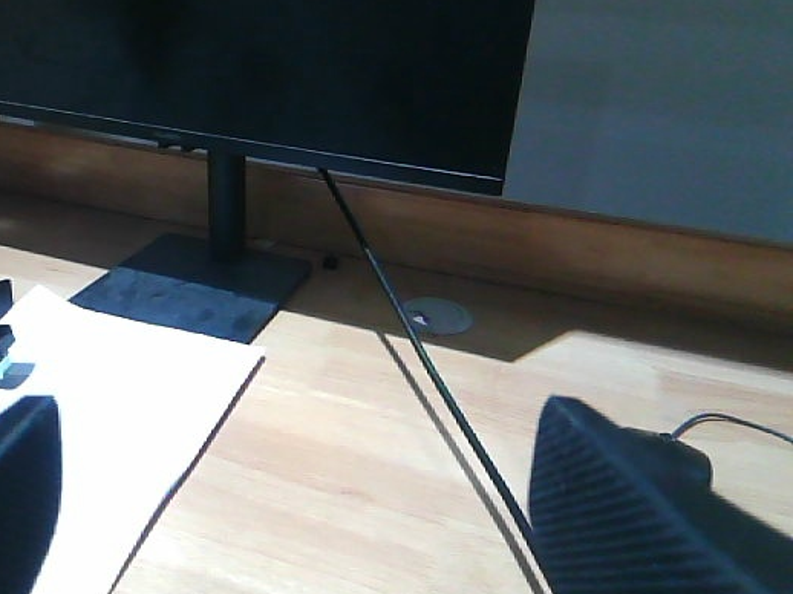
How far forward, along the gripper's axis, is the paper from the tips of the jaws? 14.9 inches
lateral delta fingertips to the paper 4.3 inches to the left
